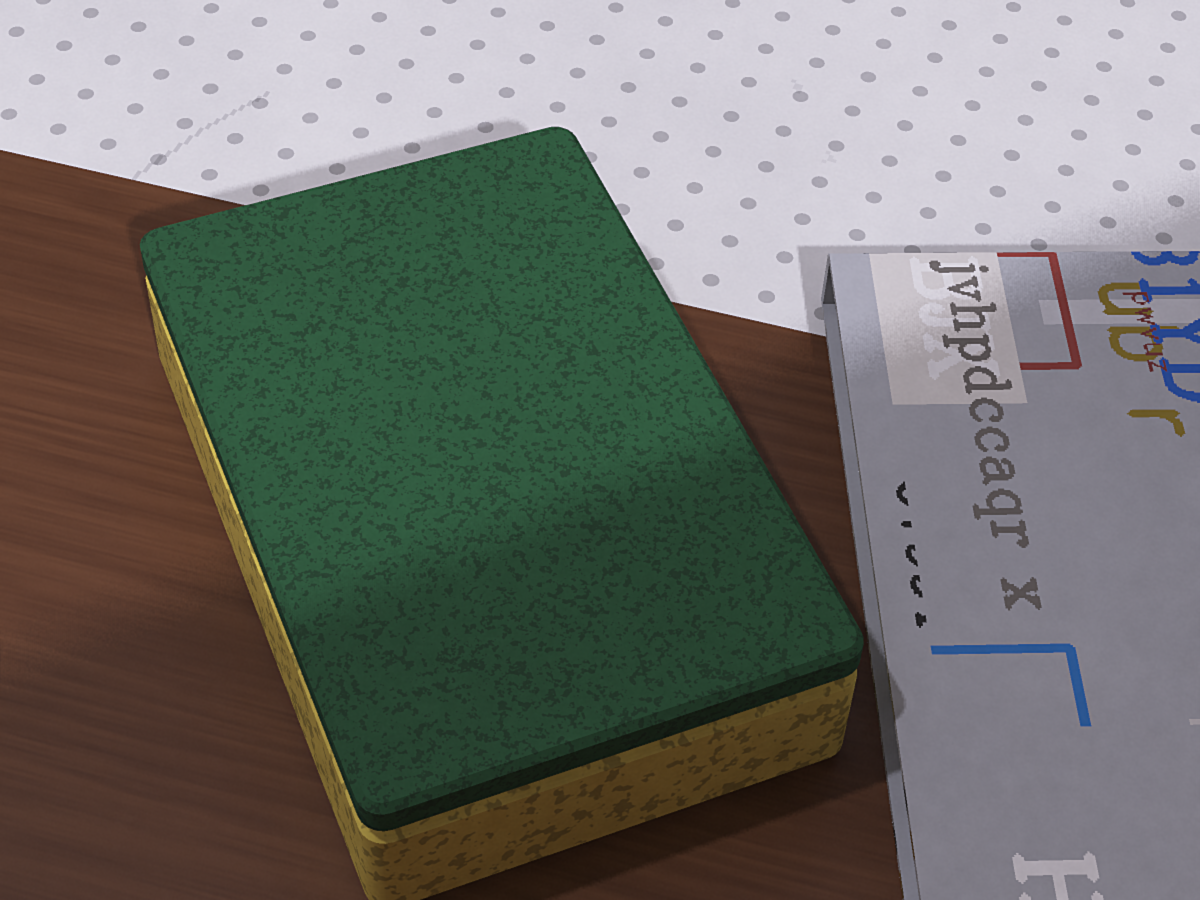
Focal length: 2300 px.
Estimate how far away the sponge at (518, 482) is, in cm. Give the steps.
True size ≈ 7.0 cm
Opposite edges: (248, 586), (728, 402)
Size in pixels = √((728 − 248)² + (586 − 402)²) = 514 px
Distance from the camera = focal length × true size ÷ size in pixels = 2300 × 7.0 ÷ 514 = 31.3 cm
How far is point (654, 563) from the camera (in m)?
0.298
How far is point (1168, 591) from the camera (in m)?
0.316
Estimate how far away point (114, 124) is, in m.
0.385
